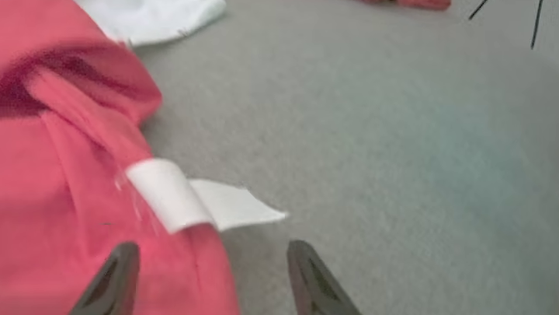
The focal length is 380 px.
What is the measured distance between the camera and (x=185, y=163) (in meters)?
0.181

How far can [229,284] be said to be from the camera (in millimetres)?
118

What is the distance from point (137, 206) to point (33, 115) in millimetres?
68

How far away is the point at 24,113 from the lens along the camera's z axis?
15.0 centimetres

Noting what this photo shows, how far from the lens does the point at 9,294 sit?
0.318ft

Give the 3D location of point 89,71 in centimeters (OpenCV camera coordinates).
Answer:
(-8.4, -3.9, 16.6)

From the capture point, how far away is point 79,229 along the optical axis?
0.120m

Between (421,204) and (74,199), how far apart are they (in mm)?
170

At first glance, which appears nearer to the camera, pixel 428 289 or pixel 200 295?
pixel 200 295

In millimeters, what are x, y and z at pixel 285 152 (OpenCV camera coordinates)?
(3, -2, 209)

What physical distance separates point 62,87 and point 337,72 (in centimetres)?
19.7

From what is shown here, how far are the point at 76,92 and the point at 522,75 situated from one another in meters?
0.376

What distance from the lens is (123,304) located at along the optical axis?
76 millimetres

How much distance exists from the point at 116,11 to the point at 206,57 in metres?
0.078

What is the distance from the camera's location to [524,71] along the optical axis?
38.9cm

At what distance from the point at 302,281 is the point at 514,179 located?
215 millimetres

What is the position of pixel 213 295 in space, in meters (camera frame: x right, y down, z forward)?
(-0.021, 0.044, 0.114)

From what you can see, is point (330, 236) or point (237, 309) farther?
point (330, 236)

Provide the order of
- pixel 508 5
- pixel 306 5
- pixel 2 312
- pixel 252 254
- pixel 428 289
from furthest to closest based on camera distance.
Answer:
pixel 508 5 → pixel 306 5 → pixel 428 289 → pixel 252 254 → pixel 2 312

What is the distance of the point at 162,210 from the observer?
0.379 feet

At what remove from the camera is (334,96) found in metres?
0.266

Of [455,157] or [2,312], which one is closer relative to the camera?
[2,312]

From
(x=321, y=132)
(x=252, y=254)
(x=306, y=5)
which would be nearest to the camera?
(x=252, y=254)
